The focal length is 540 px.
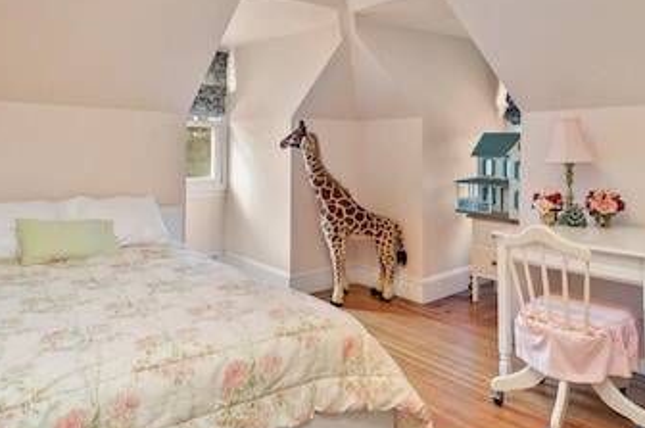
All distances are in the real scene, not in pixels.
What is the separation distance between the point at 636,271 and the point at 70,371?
7.18 ft

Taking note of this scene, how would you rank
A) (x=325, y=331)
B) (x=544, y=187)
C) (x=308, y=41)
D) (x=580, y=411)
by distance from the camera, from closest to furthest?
(x=325, y=331) → (x=580, y=411) → (x=544, y=187) → (x=308, y=41)

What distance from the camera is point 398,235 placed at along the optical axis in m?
4.30

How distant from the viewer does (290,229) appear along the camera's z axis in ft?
14.6

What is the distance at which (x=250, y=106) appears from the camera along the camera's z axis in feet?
15.6

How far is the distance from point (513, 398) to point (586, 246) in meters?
0.86

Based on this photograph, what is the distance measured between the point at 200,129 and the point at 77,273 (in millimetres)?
2579

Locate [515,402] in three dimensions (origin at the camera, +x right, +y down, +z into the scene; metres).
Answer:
(0.95, 0.90, 2.72)

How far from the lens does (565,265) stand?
2.25 metres

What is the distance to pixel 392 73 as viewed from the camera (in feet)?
12.8

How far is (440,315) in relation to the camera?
4.03 m

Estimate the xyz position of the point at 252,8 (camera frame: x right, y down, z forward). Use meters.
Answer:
(-0.48, -1.42, 3.61)

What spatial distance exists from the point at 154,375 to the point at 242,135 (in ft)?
11.4

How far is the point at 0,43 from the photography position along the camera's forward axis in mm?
2939

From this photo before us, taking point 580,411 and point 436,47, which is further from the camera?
point 436,47

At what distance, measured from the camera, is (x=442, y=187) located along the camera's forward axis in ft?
14.2

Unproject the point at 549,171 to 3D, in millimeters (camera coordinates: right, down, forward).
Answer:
(1433, -274, 3323)

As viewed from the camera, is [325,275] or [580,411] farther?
[325,275]

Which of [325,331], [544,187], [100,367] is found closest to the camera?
[100,367]

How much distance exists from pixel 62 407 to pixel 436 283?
10.8 ft

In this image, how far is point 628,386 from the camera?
2842mm

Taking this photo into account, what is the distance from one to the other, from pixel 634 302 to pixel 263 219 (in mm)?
2847

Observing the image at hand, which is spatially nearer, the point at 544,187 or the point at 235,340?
the point at 235,340
